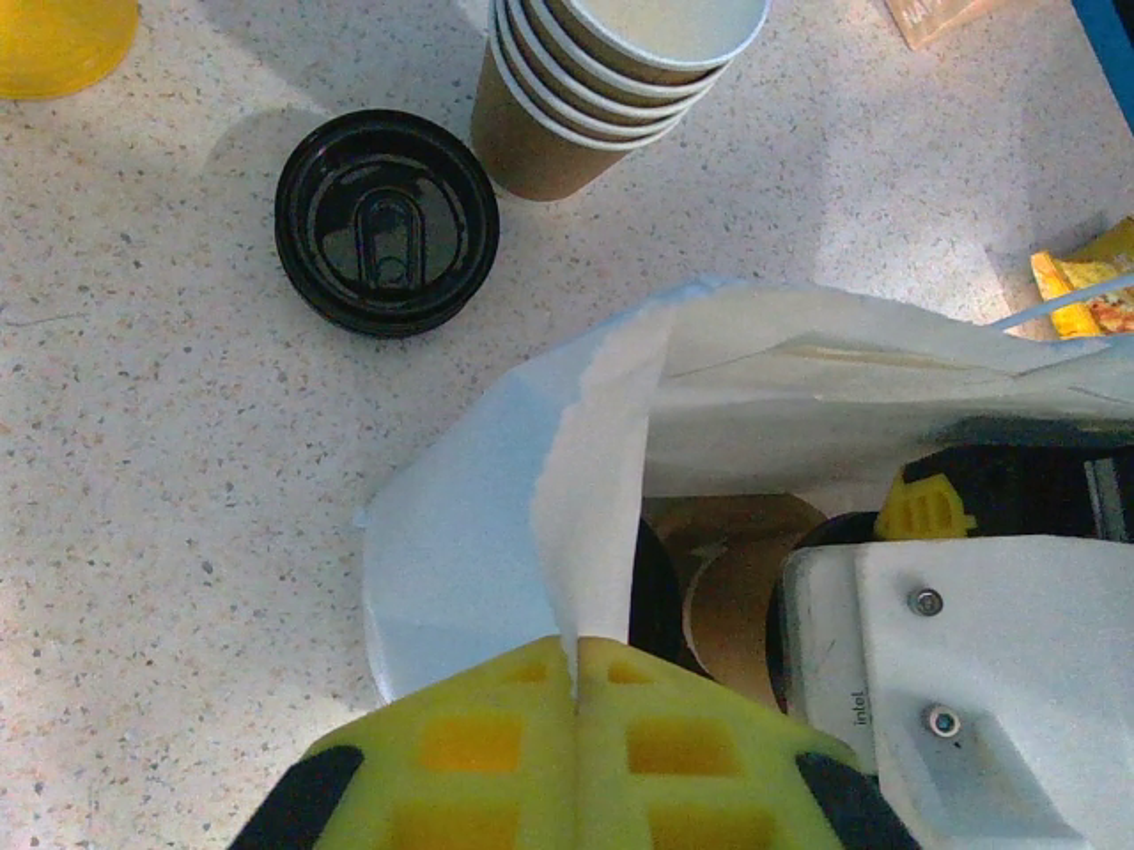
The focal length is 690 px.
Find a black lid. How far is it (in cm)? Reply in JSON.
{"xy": [387, 220], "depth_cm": 29.6}
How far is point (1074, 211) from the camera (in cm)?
50.2
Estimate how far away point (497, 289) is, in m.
0.341
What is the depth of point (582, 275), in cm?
35.8
